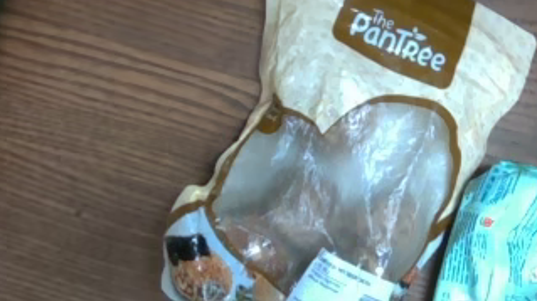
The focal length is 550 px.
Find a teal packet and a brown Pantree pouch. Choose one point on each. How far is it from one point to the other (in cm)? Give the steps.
Teal packet: at (534, 209), depth ~ 28.6 cm
Brown Pantree pouch: at (302, 237), depth ~ 27.6 cm
Difference in the image plane ~ 12.2 cm
Depth difference = 28.6 - 27.6 = 1.0 cm
Distance = sqrt(difference in the image plane**2 + depth difference**2) = sqrt(12.2**2 + 1.0**2) = 12.2 cm
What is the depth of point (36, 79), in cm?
29.9
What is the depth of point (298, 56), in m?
0.28
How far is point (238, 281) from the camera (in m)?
0.28
